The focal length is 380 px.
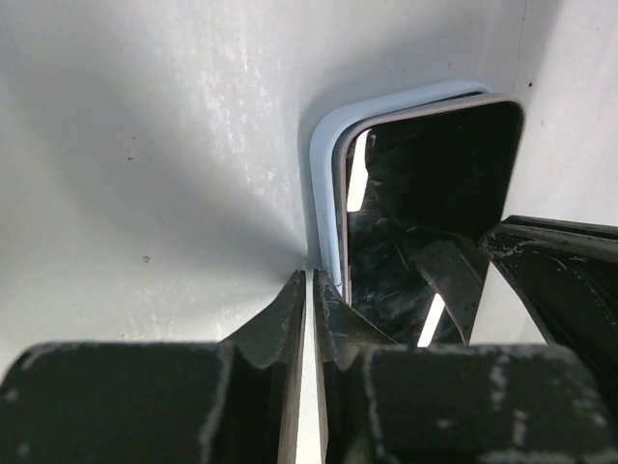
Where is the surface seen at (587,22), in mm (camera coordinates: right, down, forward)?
(115, -86, 157)

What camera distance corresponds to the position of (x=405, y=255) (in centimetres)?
15.2

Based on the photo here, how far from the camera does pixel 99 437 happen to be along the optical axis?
0.029 meters

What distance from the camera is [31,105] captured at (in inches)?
3.43

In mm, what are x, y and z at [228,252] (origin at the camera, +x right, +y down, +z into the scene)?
(-29, 8, 130)

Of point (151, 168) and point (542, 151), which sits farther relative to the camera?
point (542, 151)

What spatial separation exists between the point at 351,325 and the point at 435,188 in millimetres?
75

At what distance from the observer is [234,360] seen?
3.8cm

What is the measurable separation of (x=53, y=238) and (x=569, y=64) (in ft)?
0.678

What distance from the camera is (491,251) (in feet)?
0.512

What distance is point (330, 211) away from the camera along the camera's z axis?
12.8cm

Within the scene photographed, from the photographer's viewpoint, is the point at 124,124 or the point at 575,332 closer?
the point at 124,124

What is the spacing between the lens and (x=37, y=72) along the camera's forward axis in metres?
0.085

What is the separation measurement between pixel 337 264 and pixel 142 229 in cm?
6.7

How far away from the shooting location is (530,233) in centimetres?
13.9

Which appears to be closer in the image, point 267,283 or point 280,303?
point 280,303

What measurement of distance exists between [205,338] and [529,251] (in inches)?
5.01

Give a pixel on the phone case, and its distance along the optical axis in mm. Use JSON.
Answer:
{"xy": [322, 184], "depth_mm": 124}
